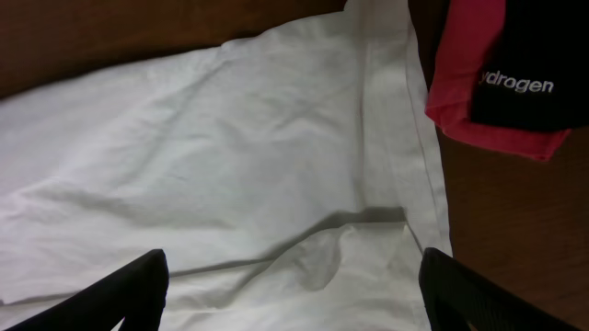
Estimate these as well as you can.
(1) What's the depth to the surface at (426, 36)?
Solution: 22.2 cm
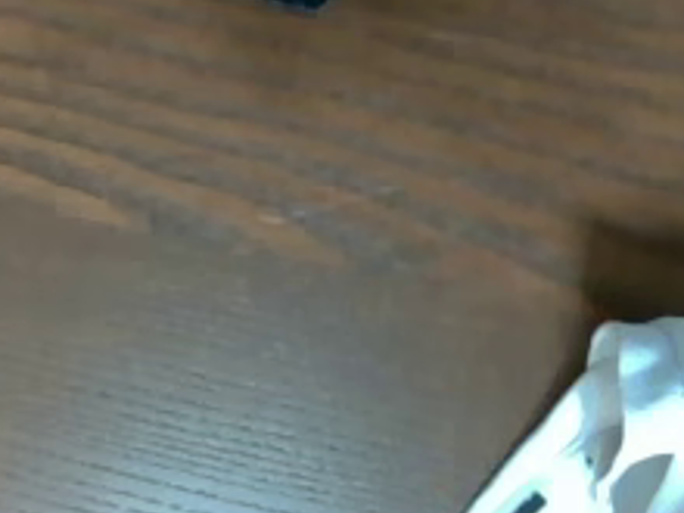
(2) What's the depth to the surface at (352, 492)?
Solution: 29.6 cm
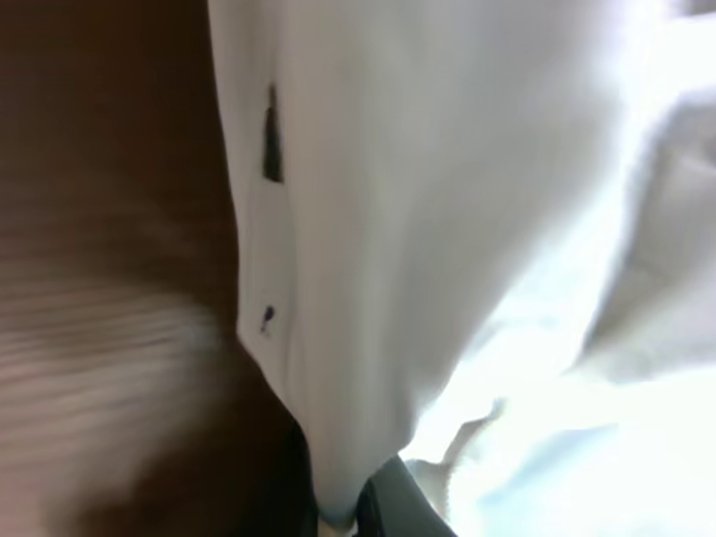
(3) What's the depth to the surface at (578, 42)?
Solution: 10.1 cm
